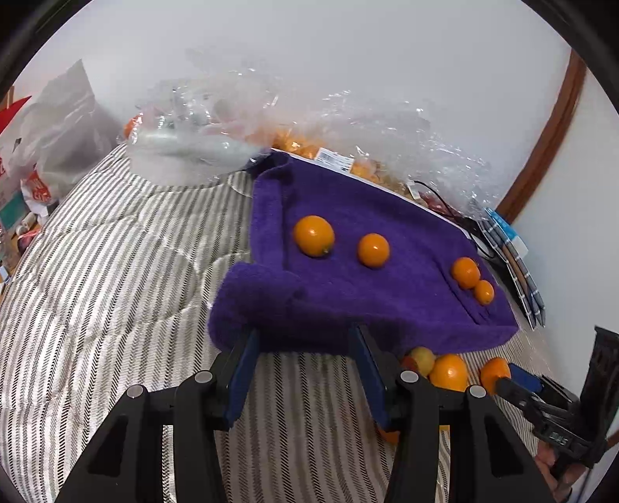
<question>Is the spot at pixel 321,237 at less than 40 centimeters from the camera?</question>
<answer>Yes</answer>
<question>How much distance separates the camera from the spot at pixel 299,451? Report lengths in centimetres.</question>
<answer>About 9.5 centimeters from the camera.</answer>
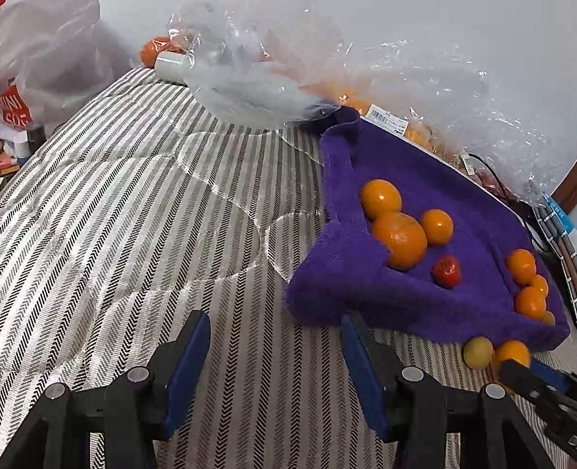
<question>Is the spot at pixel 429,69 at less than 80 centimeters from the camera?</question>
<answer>Yes</answer>
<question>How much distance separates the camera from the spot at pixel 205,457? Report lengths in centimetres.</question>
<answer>About 8.7 centimeters from the camera.</answer>
